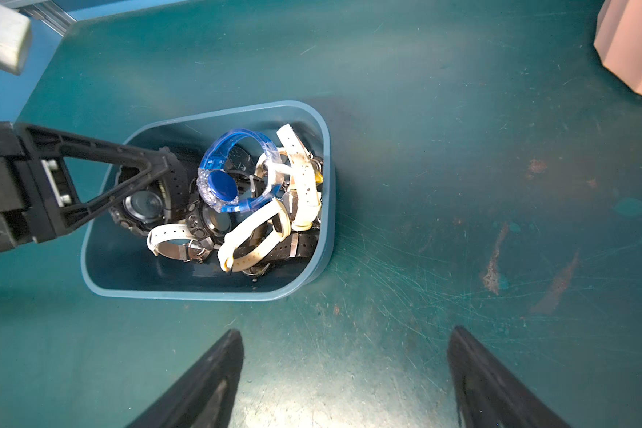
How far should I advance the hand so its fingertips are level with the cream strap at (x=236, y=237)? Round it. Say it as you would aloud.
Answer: twelve centimetres
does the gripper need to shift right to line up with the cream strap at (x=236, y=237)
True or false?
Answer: false
